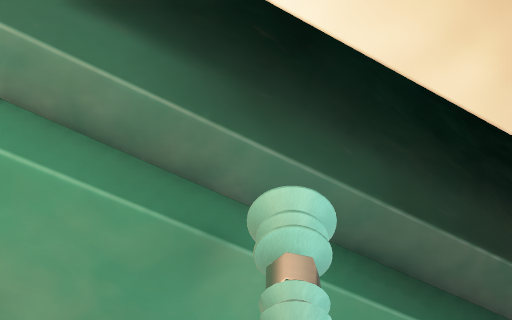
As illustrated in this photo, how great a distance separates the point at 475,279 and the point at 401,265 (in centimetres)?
3.9

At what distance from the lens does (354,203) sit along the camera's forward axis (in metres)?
0.198

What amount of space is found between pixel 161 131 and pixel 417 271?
0.141m

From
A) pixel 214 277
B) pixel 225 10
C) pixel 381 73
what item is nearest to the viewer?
pixel 214 277

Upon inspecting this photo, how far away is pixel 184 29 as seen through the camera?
245mm

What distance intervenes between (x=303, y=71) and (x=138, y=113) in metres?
0.142

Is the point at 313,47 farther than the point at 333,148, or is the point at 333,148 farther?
the point at 313,47

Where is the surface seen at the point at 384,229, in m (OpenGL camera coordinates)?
(0.060, -0.032, -0.205)

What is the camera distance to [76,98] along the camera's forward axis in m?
0.176

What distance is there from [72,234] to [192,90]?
0.077m

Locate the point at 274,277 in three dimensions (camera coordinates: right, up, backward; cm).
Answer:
(0.4, -2.7, -10.1)

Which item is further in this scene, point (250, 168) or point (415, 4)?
point (250, 168)

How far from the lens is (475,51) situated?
16.9 cm

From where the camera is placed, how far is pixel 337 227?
0.675 ft

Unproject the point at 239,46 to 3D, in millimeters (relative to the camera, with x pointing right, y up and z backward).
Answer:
(-10, 69, -267)

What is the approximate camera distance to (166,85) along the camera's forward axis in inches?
7.29

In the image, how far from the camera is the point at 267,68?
26.1cm

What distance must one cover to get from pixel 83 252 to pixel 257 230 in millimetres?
97

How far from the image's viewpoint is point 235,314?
7.73 inches

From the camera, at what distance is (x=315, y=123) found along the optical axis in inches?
9.09

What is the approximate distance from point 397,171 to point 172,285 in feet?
0.422

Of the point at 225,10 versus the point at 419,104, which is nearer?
the point at 225,10

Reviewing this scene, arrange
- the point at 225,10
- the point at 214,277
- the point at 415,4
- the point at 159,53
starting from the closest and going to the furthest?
1. the point at 415,4
2. the point at 214,277
3. the point at 159,53
4. the point at 225,10
